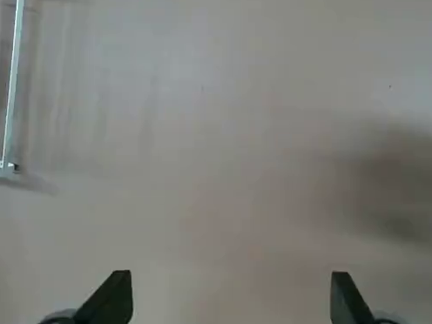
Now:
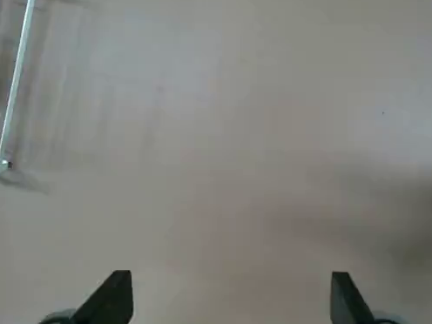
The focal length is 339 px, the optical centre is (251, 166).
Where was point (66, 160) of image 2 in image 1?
[68, 160]
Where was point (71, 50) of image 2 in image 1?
[65, 48]
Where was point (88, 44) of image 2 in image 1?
[81, 41]
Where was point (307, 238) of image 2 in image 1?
[317, 227]
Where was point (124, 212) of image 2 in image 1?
[129, 209]
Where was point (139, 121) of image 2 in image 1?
[137, 116]
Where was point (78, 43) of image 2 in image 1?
[71, 41]
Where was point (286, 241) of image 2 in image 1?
[296, 231]
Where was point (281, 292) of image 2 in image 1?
[293, 284]
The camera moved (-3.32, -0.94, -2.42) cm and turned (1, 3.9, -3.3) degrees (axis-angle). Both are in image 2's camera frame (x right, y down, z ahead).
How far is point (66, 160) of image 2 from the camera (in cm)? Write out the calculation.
In image 1: (68, 160)
Lens distortion: small
With the camera's turn undone = (68, 160) rotated by (-1, -3.9, 3.3) degrees = (38, 154)
Parallax in x = 38 - 66 = -28 px
Pixels from centre = 38 - 251 = -213 px
Depth = (focal length * move right - pixels from centre * move ahead) / parallax = (339 * (-3.32) - (-213) * (-2.42)) / (-28) = (-1125.48 - 515.46) / (-28) = -1640.94 / (-28) = 58.6 cm
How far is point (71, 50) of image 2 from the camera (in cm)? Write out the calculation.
In image 1: (65, 48)
Lens distortion: small
With the camera's turn undone = (65, 48) rotated by (-1, -3.9, 3.3) degrees = (42, 38)
Parallax in x = 42 - 71 = -29 px
Pixels from centre = 42 - 251 = -209 px
Depth = (focal length * move right - pixels from centre * move ahead) / parallax = (339 * (-3.32) - (-209) * (-2.42)) / (-29) = (-1125.48 - 505.78) / (-29) = -1631.26 / (-29) = 56.3 cm
